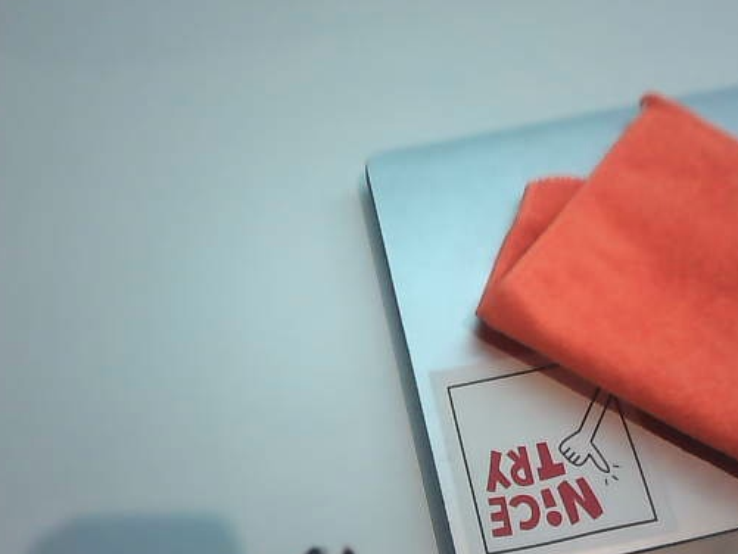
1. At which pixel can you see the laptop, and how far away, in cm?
427,218, 35.3cm
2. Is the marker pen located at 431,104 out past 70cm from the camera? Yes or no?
I'd need a view that shows the marker pen, and this one doesn't.
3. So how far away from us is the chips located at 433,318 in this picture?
No chips in view, so I can't say.
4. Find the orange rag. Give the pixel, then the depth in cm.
685,293, 30.8cm
